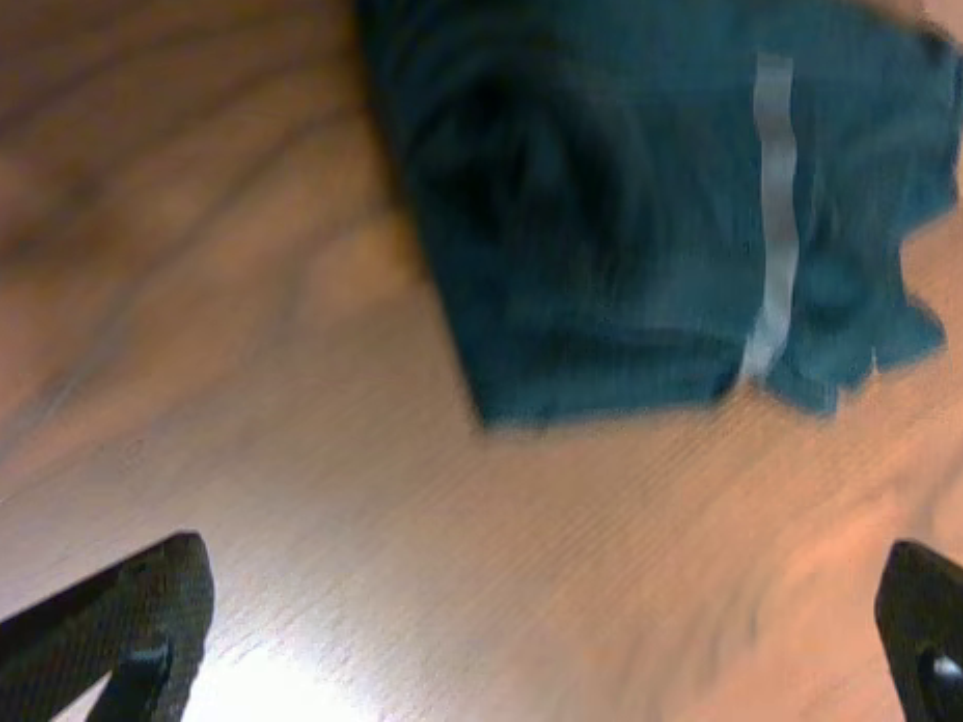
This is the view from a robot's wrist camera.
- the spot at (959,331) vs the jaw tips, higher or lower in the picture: higher
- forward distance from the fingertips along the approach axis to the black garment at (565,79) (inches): 5.1
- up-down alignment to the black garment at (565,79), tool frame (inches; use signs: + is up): 2.4
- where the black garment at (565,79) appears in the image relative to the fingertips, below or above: above
